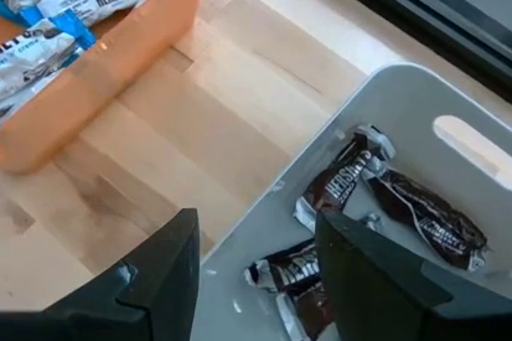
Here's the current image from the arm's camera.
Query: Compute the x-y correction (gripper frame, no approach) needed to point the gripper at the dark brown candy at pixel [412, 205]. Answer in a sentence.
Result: The gripper should go 0.09 m to the right and 0.05 m down.
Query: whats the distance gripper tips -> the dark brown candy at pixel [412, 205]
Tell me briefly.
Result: I estimate 0.16 m.
